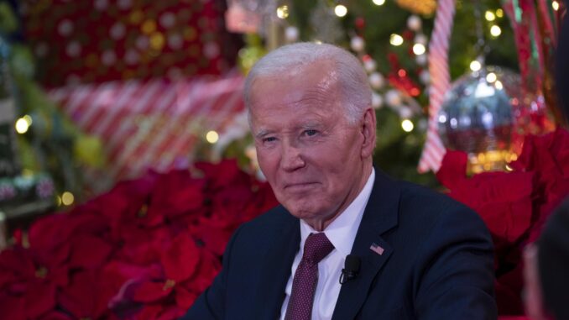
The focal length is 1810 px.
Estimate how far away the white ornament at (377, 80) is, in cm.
616.2
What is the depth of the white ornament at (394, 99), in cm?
624.8
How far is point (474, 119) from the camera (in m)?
4.379
